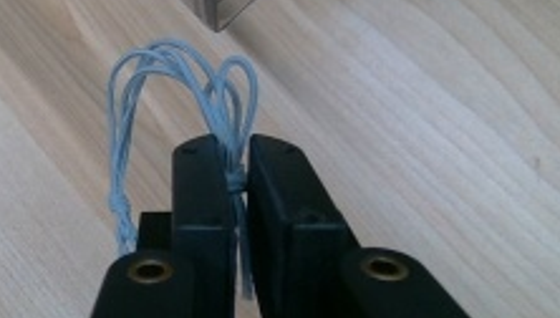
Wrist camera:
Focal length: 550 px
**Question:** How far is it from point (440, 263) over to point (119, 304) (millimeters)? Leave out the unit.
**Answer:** 175

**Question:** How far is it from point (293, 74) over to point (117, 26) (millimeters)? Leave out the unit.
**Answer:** 74

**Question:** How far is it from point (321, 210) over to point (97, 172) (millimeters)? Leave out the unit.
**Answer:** 146

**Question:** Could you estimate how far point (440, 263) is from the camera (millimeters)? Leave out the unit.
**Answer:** 218

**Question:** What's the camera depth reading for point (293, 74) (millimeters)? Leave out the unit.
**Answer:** 221

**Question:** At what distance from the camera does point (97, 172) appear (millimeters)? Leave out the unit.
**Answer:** 204

